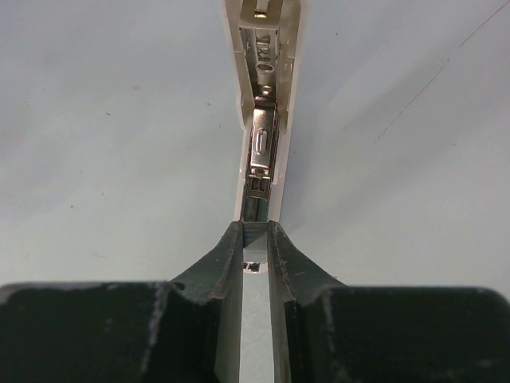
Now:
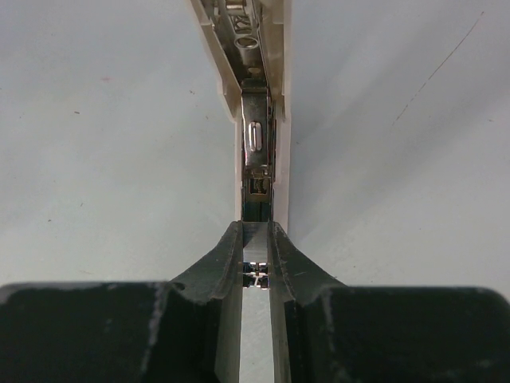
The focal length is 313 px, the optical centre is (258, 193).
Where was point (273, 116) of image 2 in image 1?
[277, 127]
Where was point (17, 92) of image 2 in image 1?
[57, 93]
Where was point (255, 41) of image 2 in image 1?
[271, 68]
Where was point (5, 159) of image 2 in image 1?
[39, 151]
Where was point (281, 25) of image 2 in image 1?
[293, 59]
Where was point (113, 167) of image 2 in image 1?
[134, 163]
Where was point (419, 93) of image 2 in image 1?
[396, 118]
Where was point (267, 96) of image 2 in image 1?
[274, 110]
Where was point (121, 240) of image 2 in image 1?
[134, 228]
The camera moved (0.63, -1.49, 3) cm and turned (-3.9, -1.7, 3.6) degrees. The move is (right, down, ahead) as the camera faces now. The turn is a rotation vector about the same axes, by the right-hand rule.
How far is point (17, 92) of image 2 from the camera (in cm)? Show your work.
Match in image 1: (57, 93)
Lens distortion: small
Without the rotation = (57, 93) rotated by (3.9, 1.7, -3.6) degrees = (59, 84)
Disparity in x = 59 - 17 = 42 px
Pixels from centre = 59 - 258 = -199 px
Depth = (focal length * move right - pixels from centre * move ahead) / disparity = (313 * 0.63 - (-199) * 3) / 42 = (197.19 - (-597)) / 42 = 794.19 / 42 = 18.9 cm
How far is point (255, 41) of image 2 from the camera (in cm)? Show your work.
Match in image 1: (271, 68)
Lens distortion: small
Without the rotation = (271, 68) rotated by (3.9, 1.7, -3.6) degrees = (272, 41)
Disparity in x = 272 - 255 = 17 px
Pixels from centre = 272 - 258 = 14 px
Depth = (focal length * move right - pixels from centre * move ahead) / disparity = (313 * 0.63 - 14 * 3) / 17 = (197.19 - 42) / 17 = 155.19 / 17 = 9.1 cm
